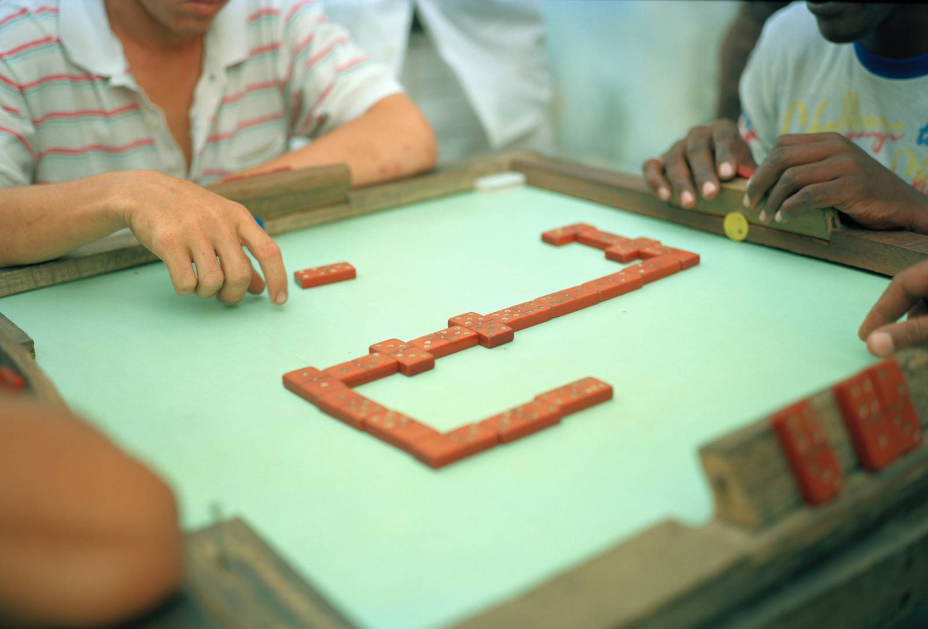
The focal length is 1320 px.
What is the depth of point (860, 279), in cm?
94.3
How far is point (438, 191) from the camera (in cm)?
118.0
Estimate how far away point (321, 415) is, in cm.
79.7
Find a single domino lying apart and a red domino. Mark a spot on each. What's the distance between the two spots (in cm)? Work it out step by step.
Single domino lying apart: at (325, 275), depth ≈ 97.4 cm
Red domino: at (808, 452), depth ≈ 68.8 cm
Difference in the image plane ≈ 30.1 cm
Depth difference = 97.4 − 68.8 = 28.6 cm
Distance = √(difference in the image plane² + depth difference²) = √(30.1² + 28.6²) = 41.5 cm
